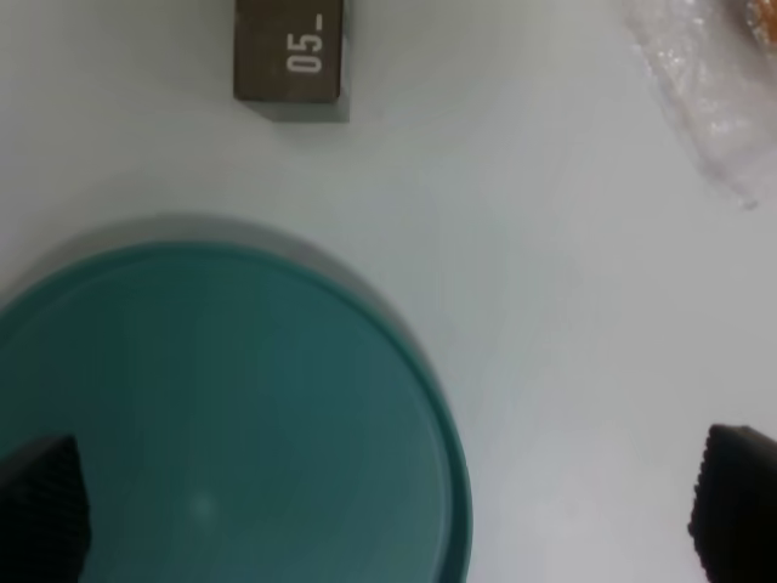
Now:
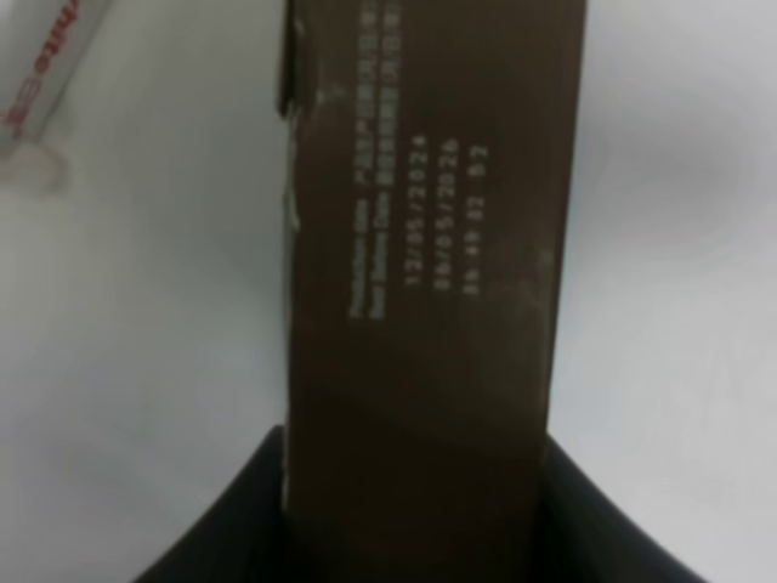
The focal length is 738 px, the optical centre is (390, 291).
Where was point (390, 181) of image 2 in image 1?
out of view
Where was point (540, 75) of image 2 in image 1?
out of view
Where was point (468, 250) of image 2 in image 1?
out of view
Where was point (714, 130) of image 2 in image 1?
out of view
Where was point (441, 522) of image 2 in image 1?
out of view
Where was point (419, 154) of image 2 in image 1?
out of view
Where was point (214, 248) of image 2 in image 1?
out of view
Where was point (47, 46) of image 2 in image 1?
out of view
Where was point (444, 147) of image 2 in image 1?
out of view
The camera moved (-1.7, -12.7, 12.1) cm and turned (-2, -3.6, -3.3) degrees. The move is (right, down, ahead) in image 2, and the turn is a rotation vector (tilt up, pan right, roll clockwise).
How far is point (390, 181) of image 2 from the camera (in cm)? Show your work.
Same point in image 1: out of view, so can't triangulate
Depth ≈ 8.4 cm
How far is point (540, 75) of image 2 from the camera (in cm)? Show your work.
Same point in image 1: out of view, so can't triangulate
Depth ≈ 8.4 cm
